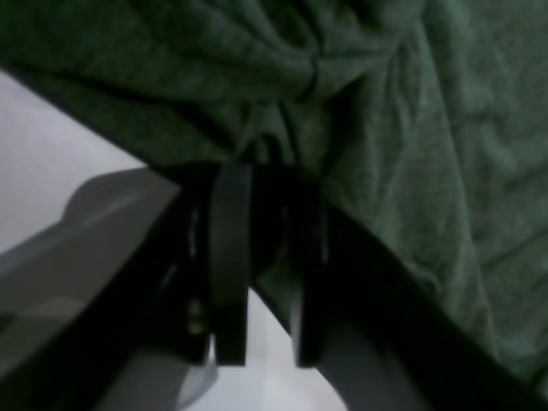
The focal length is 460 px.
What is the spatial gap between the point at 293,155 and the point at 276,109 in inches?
0.47

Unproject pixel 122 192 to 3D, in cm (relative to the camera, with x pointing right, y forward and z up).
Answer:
(-3.0, 9.0, 0.2)

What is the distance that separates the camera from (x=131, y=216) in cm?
9.3

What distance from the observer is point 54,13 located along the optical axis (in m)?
0.079

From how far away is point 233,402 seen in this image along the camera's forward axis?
0.420 ft

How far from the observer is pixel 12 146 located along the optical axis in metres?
0.080

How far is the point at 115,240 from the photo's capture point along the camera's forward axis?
9.2 centimetres

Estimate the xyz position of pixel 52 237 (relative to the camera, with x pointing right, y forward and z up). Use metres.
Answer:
(-0.043, 0.087, -0.006)

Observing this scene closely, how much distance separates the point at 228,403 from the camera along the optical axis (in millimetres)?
126

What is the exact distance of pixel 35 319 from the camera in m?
0.090

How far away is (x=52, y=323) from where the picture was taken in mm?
90

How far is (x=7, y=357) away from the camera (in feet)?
0.289

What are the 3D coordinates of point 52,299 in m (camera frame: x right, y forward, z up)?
(-0.044, 0.089, -0.019)
